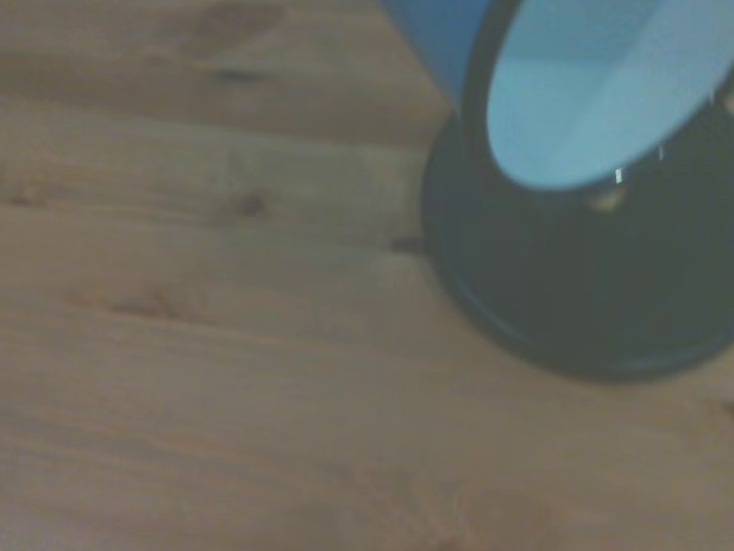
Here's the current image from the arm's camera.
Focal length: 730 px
Which has the larger distance to the camera, the spot at pixel 322,92 or the spot at pixel 129,409? Tell me briefly. The spot at pixel 322,92 is the farther one.
Which has the larger distance to the camera, the spot at pixel 648,505 or the spot at pixel 388,143? Tell me briefly. The spot at pixel 388,143 is the farther one.
Measure the straight-line distance from the spot at pixel 129,409 to the spot at pixel 388,143. Tell me briefly. Close to 0.175 m.
I'd like to know the distance between the spot at pixel 648,505 and the spot at pixel 264,104. Tell me briefly. ~0.259 m
Estimate, in the real 3D scene, the distance from the spot at pixel 100,113 to the spot at pixel 102,98. Tell me briefly. It comes to 0.010 m.
